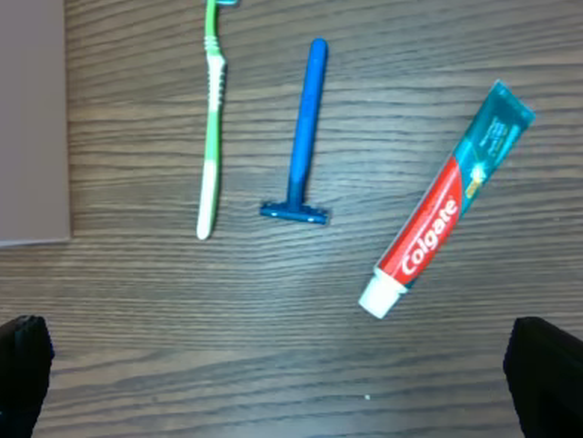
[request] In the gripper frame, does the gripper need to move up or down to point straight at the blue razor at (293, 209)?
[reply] down
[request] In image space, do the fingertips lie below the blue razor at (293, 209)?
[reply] yes
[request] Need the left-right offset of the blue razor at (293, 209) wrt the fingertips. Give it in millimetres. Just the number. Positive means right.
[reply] 12
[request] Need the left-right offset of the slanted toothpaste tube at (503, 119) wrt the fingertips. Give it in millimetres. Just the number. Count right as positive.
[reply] 129
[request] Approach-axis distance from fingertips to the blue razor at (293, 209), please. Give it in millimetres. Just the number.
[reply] 180
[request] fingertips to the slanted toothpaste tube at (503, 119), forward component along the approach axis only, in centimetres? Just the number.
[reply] 18.4
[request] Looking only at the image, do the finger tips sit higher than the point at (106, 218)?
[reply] no
